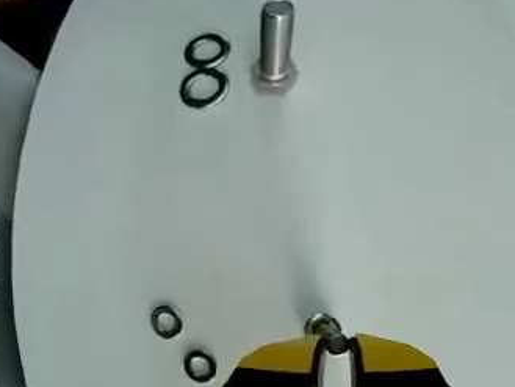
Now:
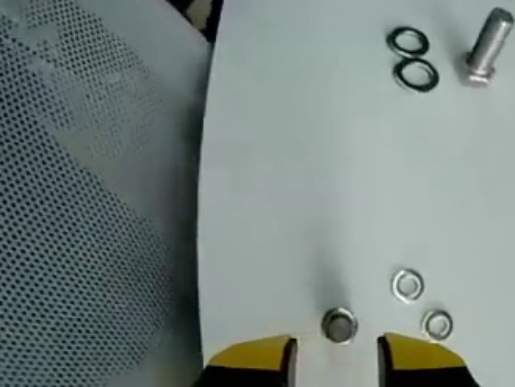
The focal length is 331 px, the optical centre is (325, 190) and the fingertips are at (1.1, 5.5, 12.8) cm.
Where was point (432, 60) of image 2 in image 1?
[225, 68]
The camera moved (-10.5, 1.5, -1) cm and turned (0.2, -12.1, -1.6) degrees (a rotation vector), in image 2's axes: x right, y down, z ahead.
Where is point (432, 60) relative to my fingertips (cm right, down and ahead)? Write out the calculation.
Match in image 1: (225, 68)
Lens distortion: too large to triangulate
Depth by eye ~ 24.0 cm
Right of the camera ~ 8.5 cm
Down from the camera ~ -10.4 cm
From the fingertips = (right, down, depth) - fingertips = (8.5, -10.4, 24.0) - (1.1, 5.5, 12.8) = (7.4, -15.9, 11.2) cm
If I closed now, would that point be between the fingertips? no
